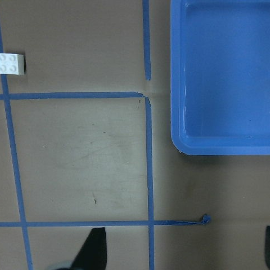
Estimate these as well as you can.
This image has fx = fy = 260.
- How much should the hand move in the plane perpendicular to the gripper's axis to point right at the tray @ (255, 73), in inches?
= right 5.3, up 5.2
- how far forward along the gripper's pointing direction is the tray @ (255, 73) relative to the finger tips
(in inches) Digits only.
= 11.2
